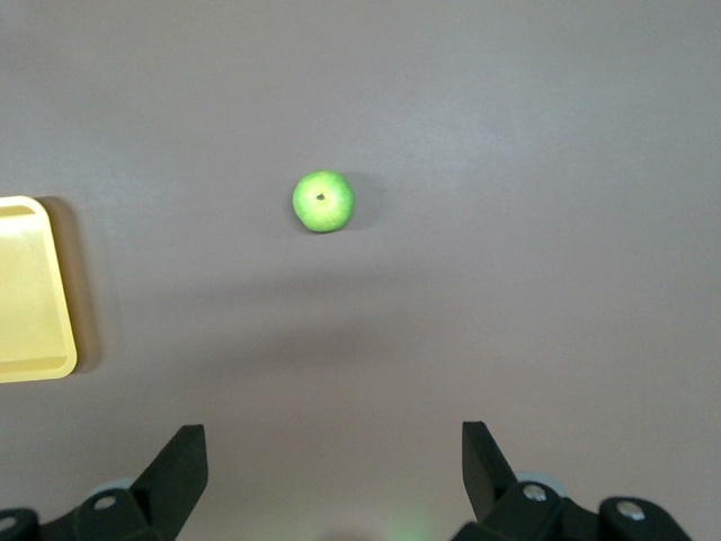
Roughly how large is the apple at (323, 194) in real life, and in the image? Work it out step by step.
Real size ≈ 7.4 cm
Edge pixels: (323, 170), (323, 231)
Size in pixels = 231 − 170 = 61 px
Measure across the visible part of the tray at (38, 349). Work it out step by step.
Real size ≈ 25.8 cm
Edge pixels: (38, 202), (38, 379)
Size in pixels = 379 − 202 = 177 px
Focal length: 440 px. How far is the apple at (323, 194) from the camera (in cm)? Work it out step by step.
Distance from the camera = focal length × real size / size in pixels = 440 × 7.4 / 61 = 53.4 cm
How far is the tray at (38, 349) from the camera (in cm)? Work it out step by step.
Distance from the camera = focal length × real size / size in pixels = 440 × 25.8 / 177 = 64.1 cm
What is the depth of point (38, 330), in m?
0.651
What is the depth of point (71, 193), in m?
0.614
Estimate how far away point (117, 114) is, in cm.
59.1
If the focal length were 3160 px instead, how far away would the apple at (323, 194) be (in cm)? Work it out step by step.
Distance from the camera = focal length × real size / size in pixels = 3160 × 7.4 / 61 = 383.3 cm
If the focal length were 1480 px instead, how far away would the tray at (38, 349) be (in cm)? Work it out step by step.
Distance from the camera = focal length × real size / size in pixels = 1480 × 25.8 / 177 = 215.7 cm
